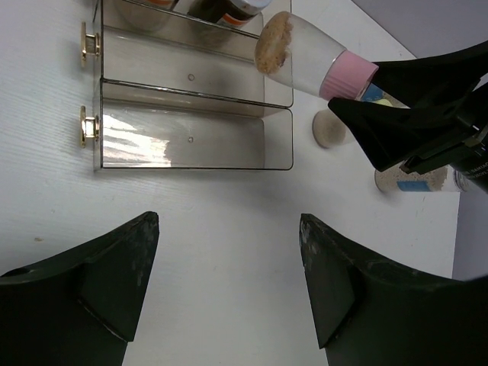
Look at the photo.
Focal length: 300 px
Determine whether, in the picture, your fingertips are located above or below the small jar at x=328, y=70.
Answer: below
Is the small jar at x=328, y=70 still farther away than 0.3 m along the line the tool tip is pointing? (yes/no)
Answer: no
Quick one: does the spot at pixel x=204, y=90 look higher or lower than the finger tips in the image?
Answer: higher
